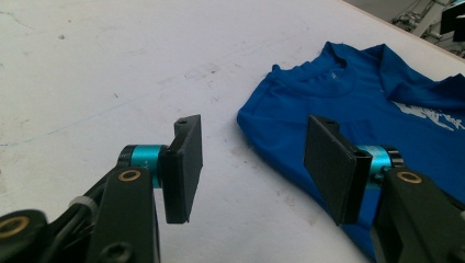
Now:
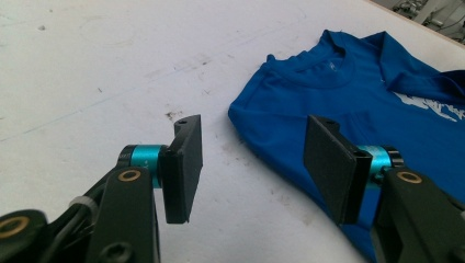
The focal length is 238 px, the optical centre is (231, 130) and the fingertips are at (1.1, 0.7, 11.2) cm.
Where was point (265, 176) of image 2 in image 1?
[272, 179]
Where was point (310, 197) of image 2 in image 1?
[314, 199]
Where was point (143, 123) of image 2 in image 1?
[156, 127]
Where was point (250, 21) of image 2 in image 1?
[256, 32]
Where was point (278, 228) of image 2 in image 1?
[284, 227]
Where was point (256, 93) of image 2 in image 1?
[263, 101]
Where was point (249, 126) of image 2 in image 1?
[256, 131]
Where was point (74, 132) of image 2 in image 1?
[93, 134]
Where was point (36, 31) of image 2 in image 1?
[57, 40]
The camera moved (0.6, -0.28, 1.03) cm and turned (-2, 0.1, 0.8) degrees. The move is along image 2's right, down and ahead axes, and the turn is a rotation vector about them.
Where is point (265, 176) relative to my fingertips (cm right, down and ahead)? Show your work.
In image 1: (272, 179)
Lens distortion: small
Without the rotation = (272, 179) rotated by (2, -0.1, -0.8) degrees = (272, 170)
Disparity in x = 272 - 265 = 7 px, too small to triangulate
Estimated depth ≈ 16.0 cm
Right of the camera = (x - centre x) · depth / focal length = (265 - 231) · 16.0 / 238 = 2.3 cm
Down from the camera = (y - centre y) · depth / focal length = (176 - 130) · 16.0 / 238 = 3.1 cm
From the fingertips = (right, down, depth) - fingertips = (2.3, 3.1, 16.0) - (1.1, 0.7, 11.2) = (1.2, 2.4, 4.8) cm
Between the fingers? no
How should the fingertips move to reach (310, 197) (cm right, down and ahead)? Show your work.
In image 1: (314, 199)
Lens distortion: small
Without the rotation = (314, 199) rotated by (2, -0.1, -0.8) degrees = (314, 189)
Disparity in y = 189 - 197 = -8 px, too small to triangulate
Estimated depth ≈ 15.7 cm
Right of the camera = (x - centre x) · depth / focal length = (310 - 231) · 15.7 / 238 = 5.2 cm
Down from the camera = (y - centre y) · depth / focal length = (197 - 130) · 15.7 / 238 = 4.4 cm
From the fingertips = (right, down, depth) - fingertips = (5.2, 4.4, 15.7) - (1.1, 0.7, 11.2) = (4.1, 3.7, 4.5) cm
Between the fingers? no
